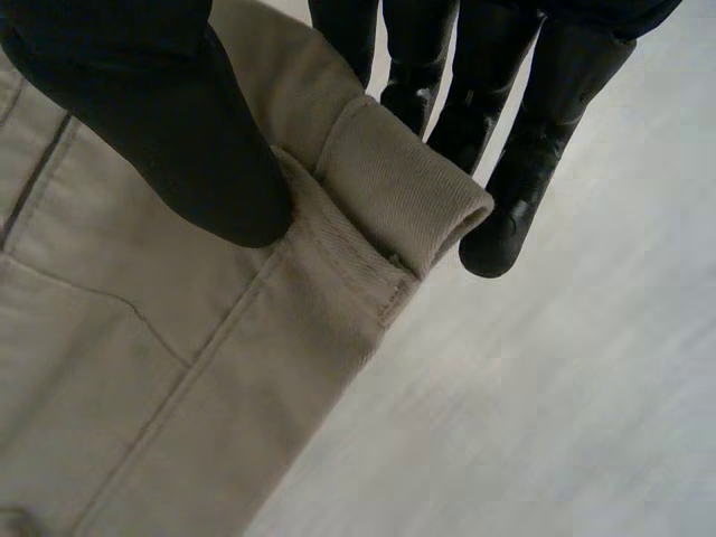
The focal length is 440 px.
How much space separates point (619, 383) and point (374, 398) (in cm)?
31.2

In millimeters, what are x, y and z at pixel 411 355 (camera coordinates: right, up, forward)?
(74, -117, 572)

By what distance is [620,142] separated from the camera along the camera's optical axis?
69.0 cm

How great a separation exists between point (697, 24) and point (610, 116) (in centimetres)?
27.0

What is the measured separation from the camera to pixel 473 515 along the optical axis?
0.499 meters

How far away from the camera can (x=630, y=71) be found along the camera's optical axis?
0.737 m

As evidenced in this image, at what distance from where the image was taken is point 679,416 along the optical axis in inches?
21.19

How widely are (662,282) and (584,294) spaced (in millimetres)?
114

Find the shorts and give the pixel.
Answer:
[369, 201]

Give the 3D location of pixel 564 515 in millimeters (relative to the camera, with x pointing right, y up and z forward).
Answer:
(240, -286, 498)

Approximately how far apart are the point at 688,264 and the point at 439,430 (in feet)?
1.399

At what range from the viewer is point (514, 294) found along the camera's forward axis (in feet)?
1.972

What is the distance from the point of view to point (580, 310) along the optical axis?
59.2cm

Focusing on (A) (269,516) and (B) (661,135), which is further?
(B) (661,135)

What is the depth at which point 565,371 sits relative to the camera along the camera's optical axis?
56.1 cm

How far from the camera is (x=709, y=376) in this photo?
0.556 meters
